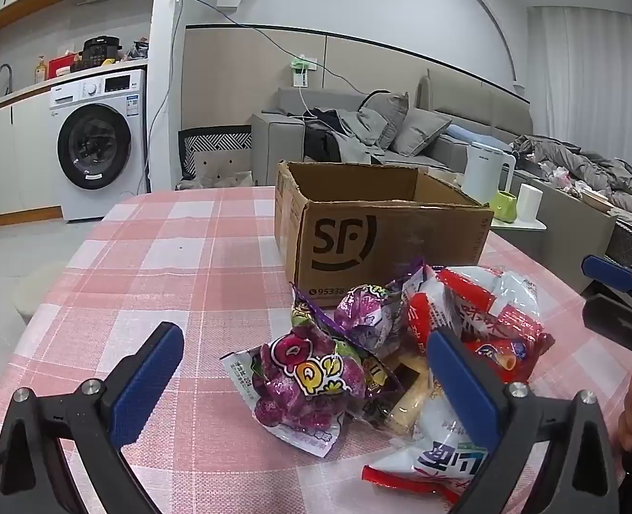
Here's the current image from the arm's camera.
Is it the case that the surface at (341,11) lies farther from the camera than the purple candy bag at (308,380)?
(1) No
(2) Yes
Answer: 2
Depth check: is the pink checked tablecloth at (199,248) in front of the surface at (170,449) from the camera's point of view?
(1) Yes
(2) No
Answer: 2
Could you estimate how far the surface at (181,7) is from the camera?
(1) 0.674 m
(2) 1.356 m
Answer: 2
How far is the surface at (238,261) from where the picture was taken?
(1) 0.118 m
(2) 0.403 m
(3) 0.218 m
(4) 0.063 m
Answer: 2
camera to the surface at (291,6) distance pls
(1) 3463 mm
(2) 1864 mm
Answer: 2
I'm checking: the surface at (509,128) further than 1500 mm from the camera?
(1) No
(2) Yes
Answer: 2
